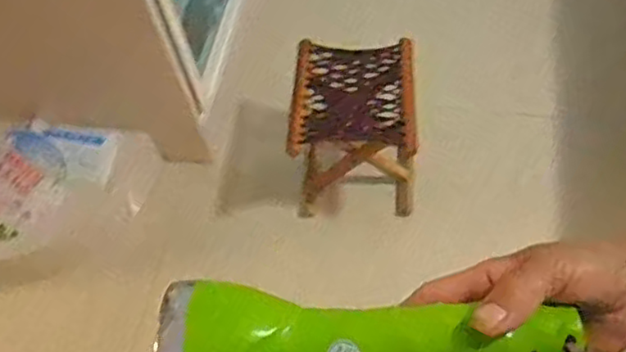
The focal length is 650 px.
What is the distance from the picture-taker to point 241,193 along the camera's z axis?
1602 mm

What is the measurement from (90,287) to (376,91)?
77.4 centimetres

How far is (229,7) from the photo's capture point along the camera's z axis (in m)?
1.487

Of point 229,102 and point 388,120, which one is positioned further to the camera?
point 229,102

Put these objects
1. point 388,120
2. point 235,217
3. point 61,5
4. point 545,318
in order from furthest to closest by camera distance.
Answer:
point 235,217, point 61,5, point 388,120, point 545,318

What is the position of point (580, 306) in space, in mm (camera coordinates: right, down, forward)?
(151, 73, 363)

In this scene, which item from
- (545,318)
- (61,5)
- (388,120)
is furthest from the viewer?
(61,5)

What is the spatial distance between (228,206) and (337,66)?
0.467 meters

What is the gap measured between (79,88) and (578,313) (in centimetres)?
138.6

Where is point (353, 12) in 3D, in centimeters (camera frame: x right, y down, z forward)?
(14.8, -58.6, 228.5)

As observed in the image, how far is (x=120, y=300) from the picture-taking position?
1513 mm

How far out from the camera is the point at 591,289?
1.168ft

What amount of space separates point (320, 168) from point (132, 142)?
42.4 centimetres

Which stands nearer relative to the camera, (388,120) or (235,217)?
(388,120)

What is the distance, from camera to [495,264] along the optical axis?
1.285 feet

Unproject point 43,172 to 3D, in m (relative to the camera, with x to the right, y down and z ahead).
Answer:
(-0.567, -0.011, 1.419)

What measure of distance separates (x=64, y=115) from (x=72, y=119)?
0.066 feet

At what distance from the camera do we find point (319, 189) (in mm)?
1449

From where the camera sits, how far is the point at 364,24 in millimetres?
2309

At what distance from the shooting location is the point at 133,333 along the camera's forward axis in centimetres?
152.8

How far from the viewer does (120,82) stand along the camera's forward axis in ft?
5.115

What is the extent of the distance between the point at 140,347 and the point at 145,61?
0.655 metres

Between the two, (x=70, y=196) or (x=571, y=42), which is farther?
(x=571, y=42)
